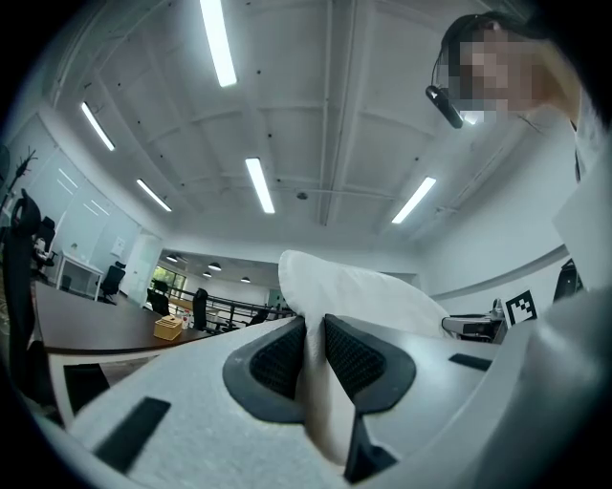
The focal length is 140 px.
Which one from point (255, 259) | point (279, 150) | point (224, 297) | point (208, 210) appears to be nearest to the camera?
point (279, 150)

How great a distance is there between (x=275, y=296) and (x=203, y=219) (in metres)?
3.814

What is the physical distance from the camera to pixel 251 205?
3917 millimetres

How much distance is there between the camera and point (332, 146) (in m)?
2.101

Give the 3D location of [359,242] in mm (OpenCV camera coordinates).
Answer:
(1295, -88, 3789)

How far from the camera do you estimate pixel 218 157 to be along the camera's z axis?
8.468ft

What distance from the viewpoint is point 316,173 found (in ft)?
9.022

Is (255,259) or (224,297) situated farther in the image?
(224,297)

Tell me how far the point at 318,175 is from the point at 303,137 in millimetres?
832

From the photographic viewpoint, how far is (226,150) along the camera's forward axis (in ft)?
7.994

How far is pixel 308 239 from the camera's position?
382.0cm

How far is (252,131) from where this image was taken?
6.402ft

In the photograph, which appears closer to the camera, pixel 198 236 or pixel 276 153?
pixel 276 153

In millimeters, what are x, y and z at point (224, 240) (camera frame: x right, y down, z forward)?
(-2481, -149, 3786)

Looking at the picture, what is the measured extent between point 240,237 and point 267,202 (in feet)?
6.085

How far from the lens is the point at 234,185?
330.3 cm

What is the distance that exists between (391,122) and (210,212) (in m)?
5.268
